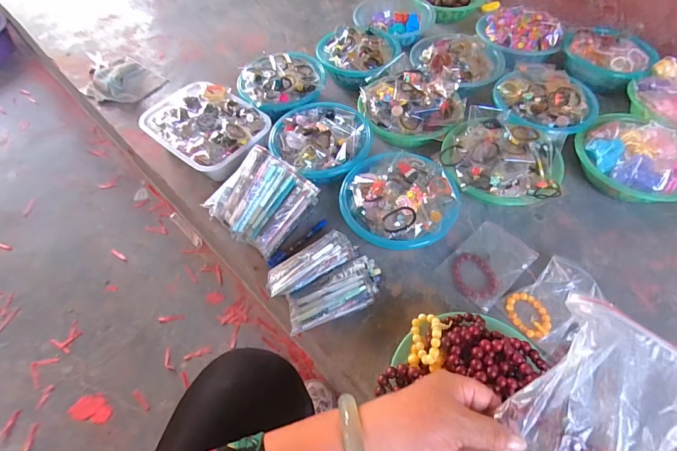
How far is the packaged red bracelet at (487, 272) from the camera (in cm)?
71.3
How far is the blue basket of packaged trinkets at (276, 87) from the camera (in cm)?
95.6
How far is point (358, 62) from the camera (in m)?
0.967
